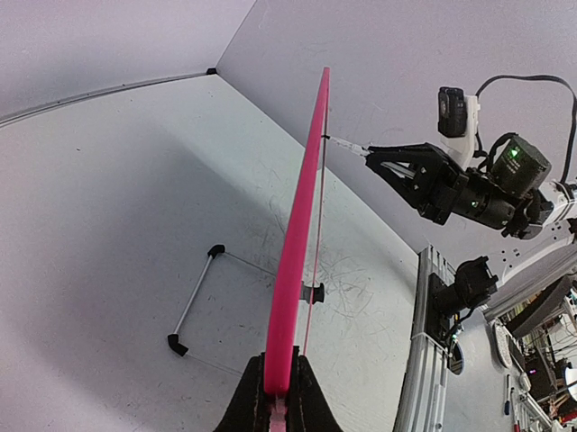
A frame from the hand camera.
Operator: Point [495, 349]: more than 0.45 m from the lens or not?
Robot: yes
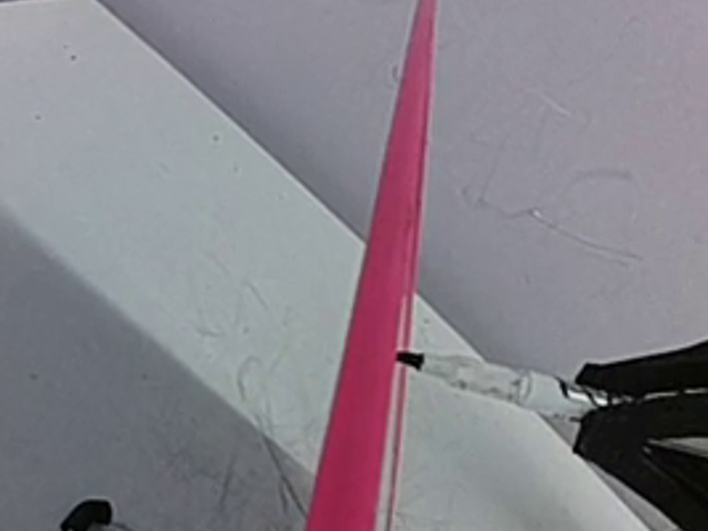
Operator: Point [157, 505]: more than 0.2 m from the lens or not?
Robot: yes
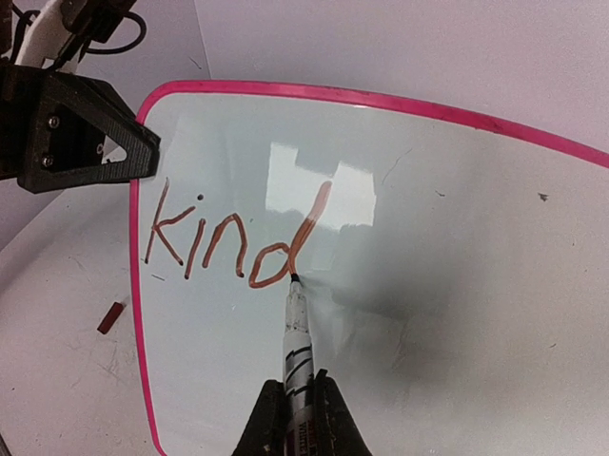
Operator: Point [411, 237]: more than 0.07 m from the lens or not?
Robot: yes
